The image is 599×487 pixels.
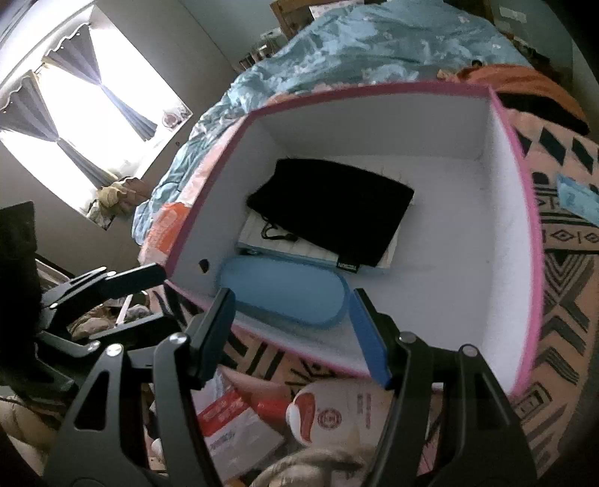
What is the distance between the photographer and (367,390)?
13.8 centimetres

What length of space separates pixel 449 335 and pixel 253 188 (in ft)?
0.921

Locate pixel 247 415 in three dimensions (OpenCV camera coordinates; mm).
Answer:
(-39, 166, 162)

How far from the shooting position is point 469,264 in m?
0.162

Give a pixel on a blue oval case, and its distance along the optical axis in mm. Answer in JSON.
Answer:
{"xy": [285, 296], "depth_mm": 208}

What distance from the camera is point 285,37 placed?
61.09 inches

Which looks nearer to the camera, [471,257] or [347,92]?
[471,257]

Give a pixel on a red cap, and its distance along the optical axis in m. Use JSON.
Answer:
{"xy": [273, 410], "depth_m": 0.162}

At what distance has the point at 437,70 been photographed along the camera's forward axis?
468 millimetres

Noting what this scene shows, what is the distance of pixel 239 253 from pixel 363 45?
103.8 cm

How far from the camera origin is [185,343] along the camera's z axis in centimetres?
7.0

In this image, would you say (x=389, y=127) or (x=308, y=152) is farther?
(x=308, y=152)

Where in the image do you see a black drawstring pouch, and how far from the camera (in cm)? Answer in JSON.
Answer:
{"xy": [333, 210], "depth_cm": 23.3}

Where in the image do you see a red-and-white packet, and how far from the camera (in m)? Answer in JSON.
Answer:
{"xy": [240, 423], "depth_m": 0.156}

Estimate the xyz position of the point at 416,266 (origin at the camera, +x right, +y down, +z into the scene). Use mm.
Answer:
(117, 29, 189)

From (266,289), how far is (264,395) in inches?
4.33

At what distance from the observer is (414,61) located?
1.886 ft

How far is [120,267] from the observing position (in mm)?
1699

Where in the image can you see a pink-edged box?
(539,262)

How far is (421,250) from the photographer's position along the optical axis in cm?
19.3

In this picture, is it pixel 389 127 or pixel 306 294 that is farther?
pixel 389 127
